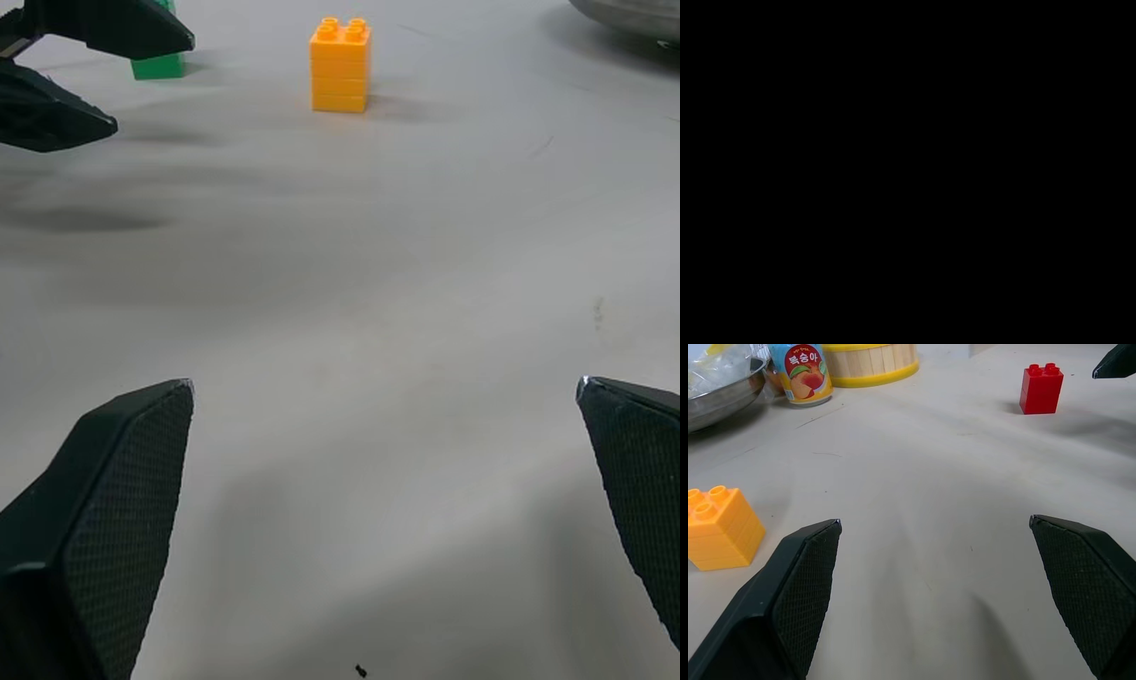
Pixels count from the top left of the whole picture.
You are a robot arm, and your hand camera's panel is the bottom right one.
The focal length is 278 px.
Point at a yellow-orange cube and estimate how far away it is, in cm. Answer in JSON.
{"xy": [719, 528], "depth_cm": 14.5}
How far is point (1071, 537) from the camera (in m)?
0.078
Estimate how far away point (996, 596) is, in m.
0.130
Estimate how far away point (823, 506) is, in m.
0.199
